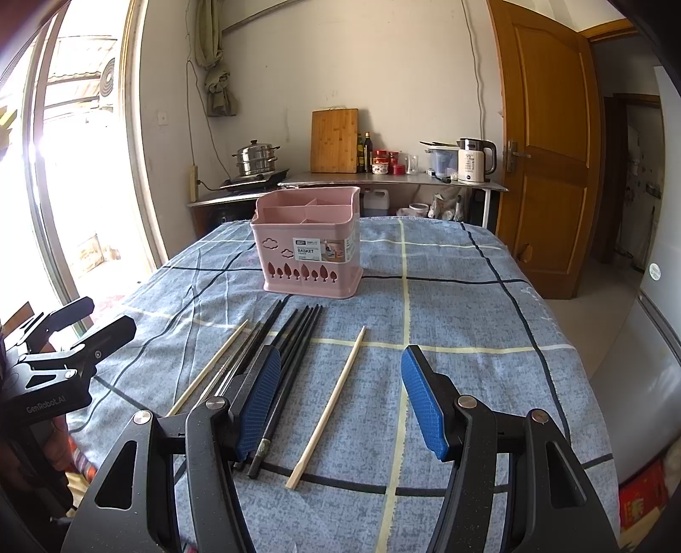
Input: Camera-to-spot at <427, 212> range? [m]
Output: Maybe 1.535 metres.
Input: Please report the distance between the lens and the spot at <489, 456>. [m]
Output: It's 0.050 metres away.
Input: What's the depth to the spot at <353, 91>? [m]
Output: The spot at <353, 91> sits about 1.350 metres away.
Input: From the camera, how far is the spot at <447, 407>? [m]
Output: Depth: 0.074 metres.
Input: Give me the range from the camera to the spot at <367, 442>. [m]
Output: The spot at <367, 442> sits about 0.183 metres away.
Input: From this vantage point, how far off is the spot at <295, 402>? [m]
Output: It's roughly 0.225 metres from the lens.
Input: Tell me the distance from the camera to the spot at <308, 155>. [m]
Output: It's about 1.624 metres away.
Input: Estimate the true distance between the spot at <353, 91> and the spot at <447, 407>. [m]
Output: About 1.816 metres, straight-line.
